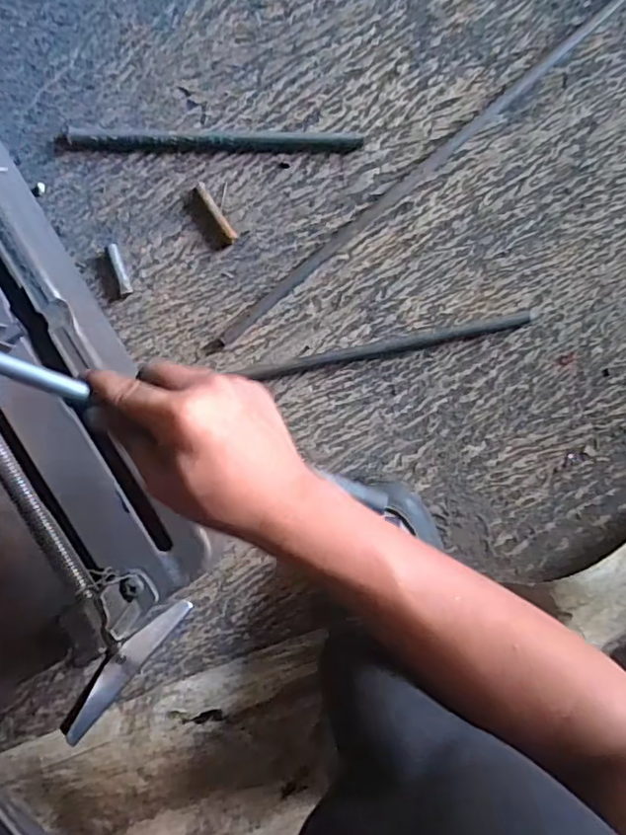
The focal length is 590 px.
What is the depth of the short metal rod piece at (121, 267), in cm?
52.0
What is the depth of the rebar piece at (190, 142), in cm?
52.2
